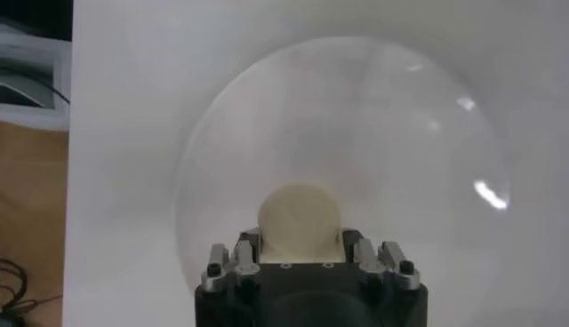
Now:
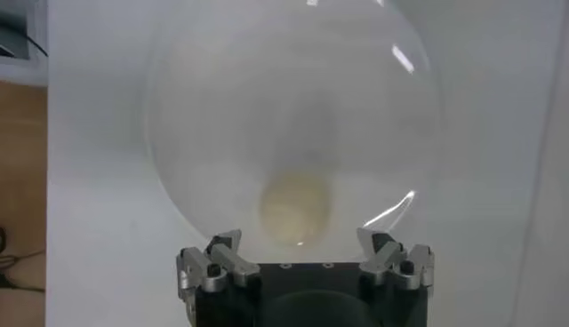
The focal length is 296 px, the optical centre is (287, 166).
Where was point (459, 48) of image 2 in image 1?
[521, 117]
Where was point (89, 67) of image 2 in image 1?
[111, 158]
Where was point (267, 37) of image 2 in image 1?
[305, 118]
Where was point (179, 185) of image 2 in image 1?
hidden
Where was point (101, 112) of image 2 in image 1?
[123, 206]
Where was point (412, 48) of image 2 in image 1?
[470, 123]
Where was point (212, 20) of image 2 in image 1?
[246, 104]
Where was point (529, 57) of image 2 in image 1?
out of view
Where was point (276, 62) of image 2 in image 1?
[316, 144]
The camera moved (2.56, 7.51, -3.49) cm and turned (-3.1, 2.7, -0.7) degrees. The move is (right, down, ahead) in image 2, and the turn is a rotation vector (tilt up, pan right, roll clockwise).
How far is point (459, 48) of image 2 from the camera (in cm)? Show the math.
In image 1: (521, 117)
Lens distortion: small
Corrected for the turn = (521, 117) rotated by (3.1, -2.7, 0.7) degrees = (502, 105)
Disparity in y = 105 - 48 = 57 px
Pixels from centre = 105 - 166 = -61 px
Depth = (focal length × move down - pixels from centre × move ahead) / disparity = (296 × 7.51 - (-61) × (-3.49)) / 57 = (2222.96 - 212.89) / 57 = 2010.07 / 57 = 35.3 cm
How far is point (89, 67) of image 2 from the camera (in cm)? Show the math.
In image 1: (111, 158)
Lens distortion: small
Corrected for the turn = (111, 158) rotated by (3.1, -2.7, 0.7) degrees = (91, 139)
Disparity in y = 139 - 67 = 72 px
Pixels from centre = 139 - 166 = -27 px
Depth = (focal length × move down - pixels from centre × move ahead) / disparity = (296 × 7.51 - (-27) × (-3.49)) / 72 = (2222.96 - 94.23) / 72 = 2128.73 / 72 = 29.6 cm
